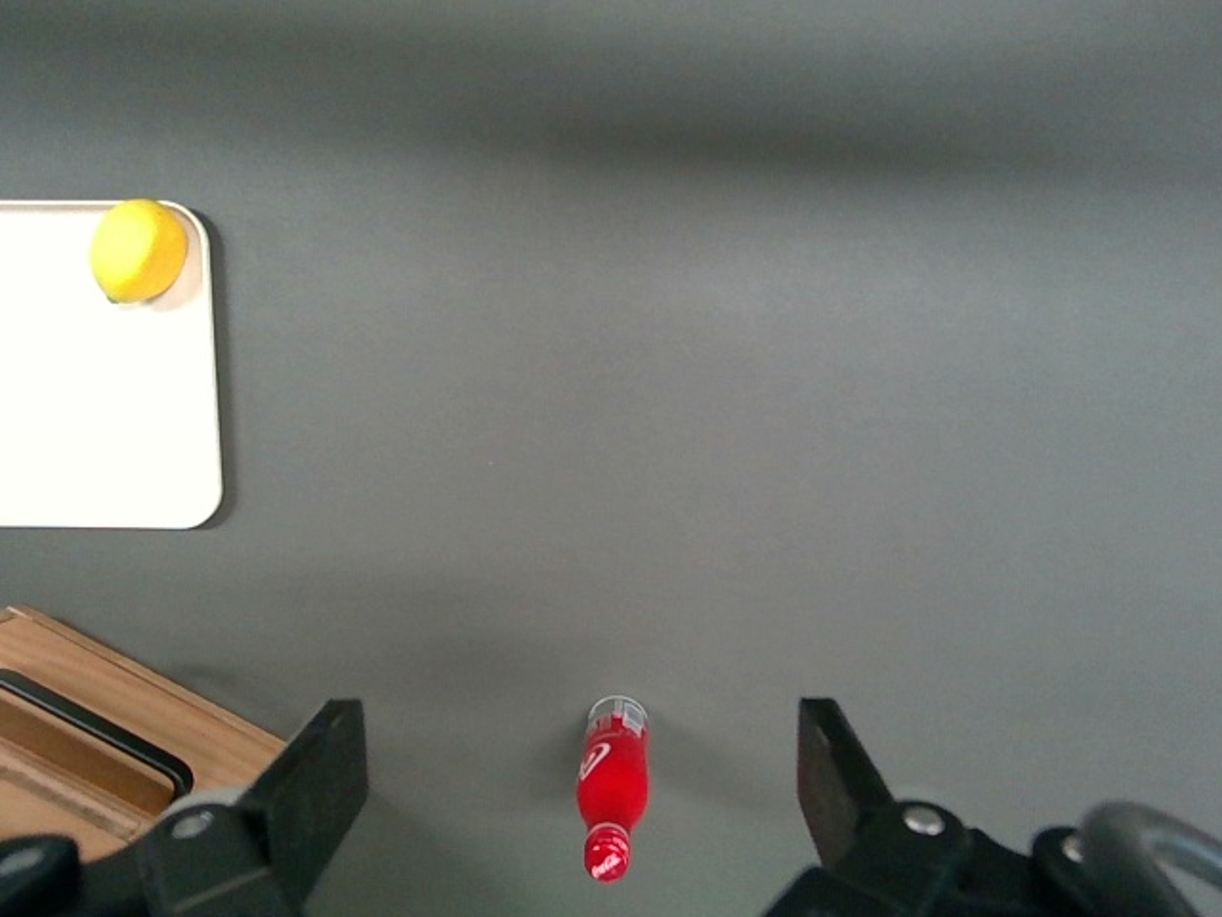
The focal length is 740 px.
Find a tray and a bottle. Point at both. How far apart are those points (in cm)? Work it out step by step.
Tray: pixel (115, 402), depth ≈ 61.1 cm
Bottle: pixel (615, 788), depth ≈ 51.1 cm
Difference across the image ≈ 50.3 cm
Depth difference = 61.1 - 51.1 = 10.0 cm
Straight-line distance = sqrt(difference across the image^2 + depth difference^2) = sqrt(50.3^2 + 10.0^2) = 51.3 cm
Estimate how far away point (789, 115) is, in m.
0.591
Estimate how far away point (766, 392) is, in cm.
60.8
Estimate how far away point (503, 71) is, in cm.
59.0
